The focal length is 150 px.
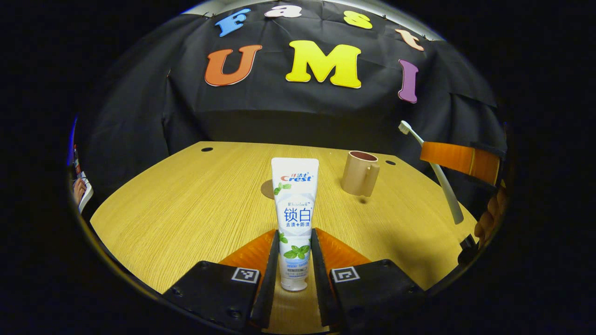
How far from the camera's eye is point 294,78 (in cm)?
52.0

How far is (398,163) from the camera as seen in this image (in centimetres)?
58.4

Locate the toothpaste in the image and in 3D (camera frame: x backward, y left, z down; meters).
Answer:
(294,218), at (-0.118, 0.001, 0.043)

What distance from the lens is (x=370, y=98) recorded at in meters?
0.544

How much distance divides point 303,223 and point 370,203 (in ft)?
0.814

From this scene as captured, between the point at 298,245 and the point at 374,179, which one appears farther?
the point at 374,179

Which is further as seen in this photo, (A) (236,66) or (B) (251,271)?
(A) (236,66)

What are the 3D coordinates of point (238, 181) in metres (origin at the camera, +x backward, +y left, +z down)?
(-0.345, 0.143, 0.024)

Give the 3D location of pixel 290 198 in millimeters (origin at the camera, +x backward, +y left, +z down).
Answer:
(-115, 5, 23)

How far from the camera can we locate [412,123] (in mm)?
561

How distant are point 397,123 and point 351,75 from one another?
0.346 m

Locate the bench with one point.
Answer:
[186, 200]

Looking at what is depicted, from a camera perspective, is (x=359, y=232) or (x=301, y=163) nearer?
(x=301, y=163)

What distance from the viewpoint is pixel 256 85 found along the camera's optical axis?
525mm

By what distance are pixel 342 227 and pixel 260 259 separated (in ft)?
0.601

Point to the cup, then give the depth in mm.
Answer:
[360, 173], 303 mm

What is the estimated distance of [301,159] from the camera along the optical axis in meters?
0.113

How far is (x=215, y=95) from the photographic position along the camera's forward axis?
520 mm

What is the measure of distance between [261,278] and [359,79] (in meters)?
0.768

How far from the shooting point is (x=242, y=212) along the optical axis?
24.7 centimetres
